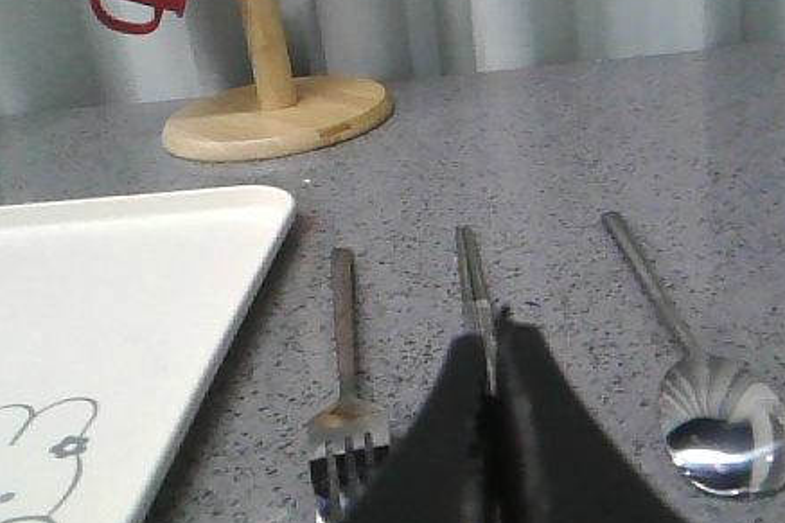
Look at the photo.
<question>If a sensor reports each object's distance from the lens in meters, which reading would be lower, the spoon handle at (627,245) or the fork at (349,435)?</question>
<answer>the fork</answer>
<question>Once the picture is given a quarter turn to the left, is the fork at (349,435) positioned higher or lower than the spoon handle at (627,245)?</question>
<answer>lower</answer>
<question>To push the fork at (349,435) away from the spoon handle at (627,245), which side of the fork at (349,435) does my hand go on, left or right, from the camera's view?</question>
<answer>right</answer>
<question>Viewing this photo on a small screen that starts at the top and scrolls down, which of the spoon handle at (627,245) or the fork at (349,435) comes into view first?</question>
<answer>the spoon handle</answer>
